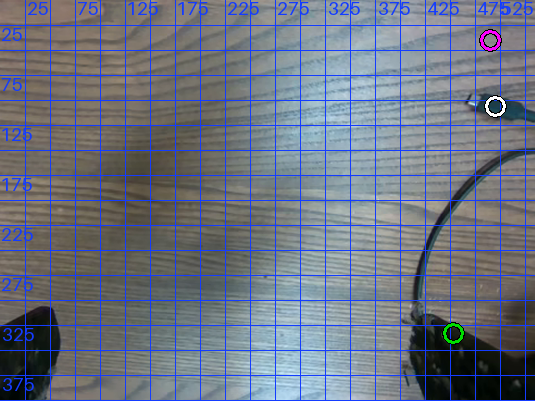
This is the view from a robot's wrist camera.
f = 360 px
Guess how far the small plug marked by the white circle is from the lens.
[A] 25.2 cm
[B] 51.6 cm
A

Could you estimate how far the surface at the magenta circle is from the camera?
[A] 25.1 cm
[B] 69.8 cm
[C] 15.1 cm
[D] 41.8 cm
A

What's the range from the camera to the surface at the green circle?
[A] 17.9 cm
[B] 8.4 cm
B

